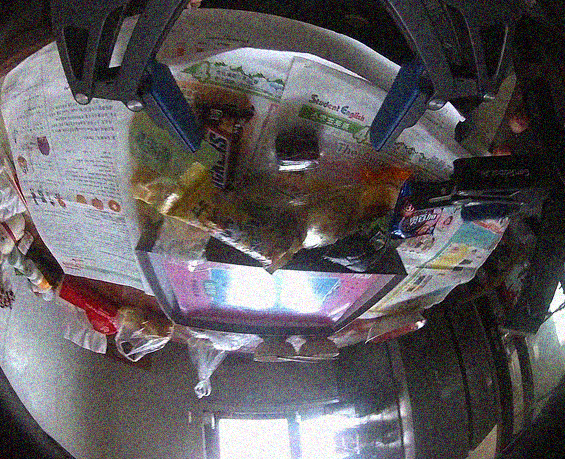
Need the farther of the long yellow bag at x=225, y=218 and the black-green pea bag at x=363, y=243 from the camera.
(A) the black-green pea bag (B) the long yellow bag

(A) the black-green pea bag

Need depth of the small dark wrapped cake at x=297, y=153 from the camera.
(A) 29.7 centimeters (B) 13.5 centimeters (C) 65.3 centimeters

(B) 13.5 centimeters

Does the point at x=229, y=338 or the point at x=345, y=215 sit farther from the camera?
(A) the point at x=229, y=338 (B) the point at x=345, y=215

(A) the point at x=229, y=338

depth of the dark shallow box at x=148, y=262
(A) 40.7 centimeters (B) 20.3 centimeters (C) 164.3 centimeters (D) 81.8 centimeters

(B) 20.3 centimeters

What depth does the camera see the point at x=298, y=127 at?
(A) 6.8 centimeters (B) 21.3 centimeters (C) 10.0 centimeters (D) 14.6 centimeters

(D) 14.6 centimeters

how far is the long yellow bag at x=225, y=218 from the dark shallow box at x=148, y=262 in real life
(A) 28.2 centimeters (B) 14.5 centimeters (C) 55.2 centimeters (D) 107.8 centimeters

(B) 14.5 centimeters

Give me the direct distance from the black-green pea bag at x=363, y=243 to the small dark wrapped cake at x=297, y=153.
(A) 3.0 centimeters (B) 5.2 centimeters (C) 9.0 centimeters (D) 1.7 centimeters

(C) 9.0 centimeters

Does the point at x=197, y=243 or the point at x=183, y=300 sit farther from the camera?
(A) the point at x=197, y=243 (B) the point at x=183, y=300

(B) the point at x=183, y=300

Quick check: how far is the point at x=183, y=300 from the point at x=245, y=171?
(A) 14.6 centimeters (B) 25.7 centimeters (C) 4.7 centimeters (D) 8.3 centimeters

(B) 25.7 centimeters

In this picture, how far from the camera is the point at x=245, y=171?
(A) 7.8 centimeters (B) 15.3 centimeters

(B) 15.3 centimeters

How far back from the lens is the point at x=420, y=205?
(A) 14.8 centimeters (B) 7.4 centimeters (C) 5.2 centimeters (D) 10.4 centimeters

(A) 14.8 centimeters

